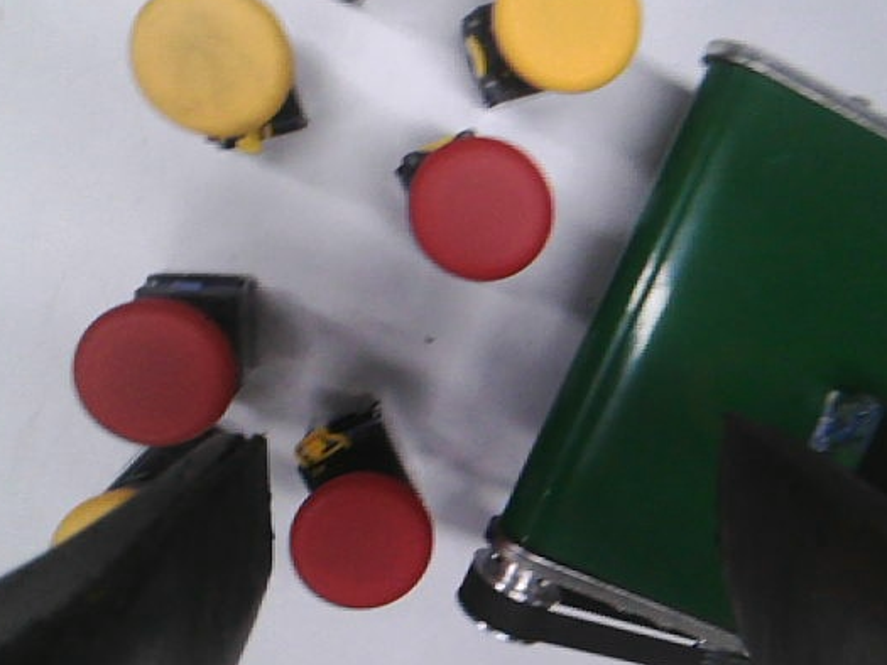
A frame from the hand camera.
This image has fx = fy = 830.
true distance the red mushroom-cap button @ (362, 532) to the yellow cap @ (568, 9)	5.8 inches
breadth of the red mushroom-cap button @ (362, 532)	1.5 inches
